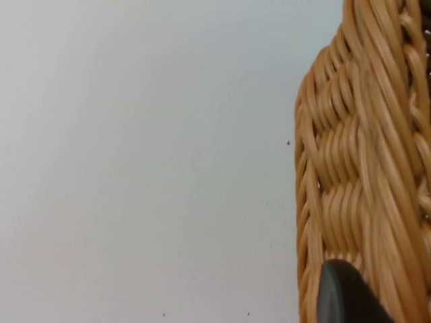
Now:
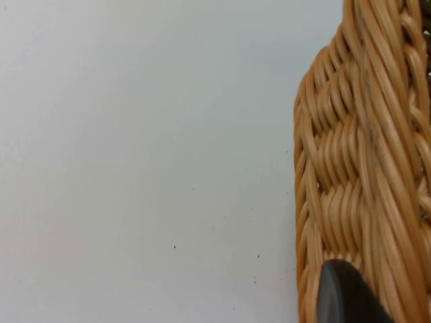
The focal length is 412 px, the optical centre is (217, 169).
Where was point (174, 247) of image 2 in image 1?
[163, 315]
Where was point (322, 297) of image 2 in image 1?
on the gripper
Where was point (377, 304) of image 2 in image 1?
on the gripper
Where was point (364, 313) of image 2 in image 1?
on the gripper
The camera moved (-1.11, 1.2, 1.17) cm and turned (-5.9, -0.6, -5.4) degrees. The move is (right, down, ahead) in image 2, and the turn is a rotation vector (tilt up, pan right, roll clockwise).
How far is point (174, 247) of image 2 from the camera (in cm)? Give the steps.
Match in image 1: (163, 315)
Lens distortion: small
Without the rotation = (163, 315) rotated by (5.9, 0.6, 5.4) degrees = (158, 263)
Disparity in x = 158 − 174 = -16 px
Pixels from centre = 158 − 217 = -59 px
Depth = (focal length × move right − pixels from centre × move ahead) ÷ disparity = (412 × (-1.11) − (-59) × 1.17) ÷ (-16) = (-457.32 − (-69.03)) ÷ (-16) = -388.29 ÷ (-16) = 24.3 cm
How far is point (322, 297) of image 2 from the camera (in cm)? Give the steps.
Match in image 1: it moves with the camera, so can't triangulate
Estimated depth ≈ 11.5 cm
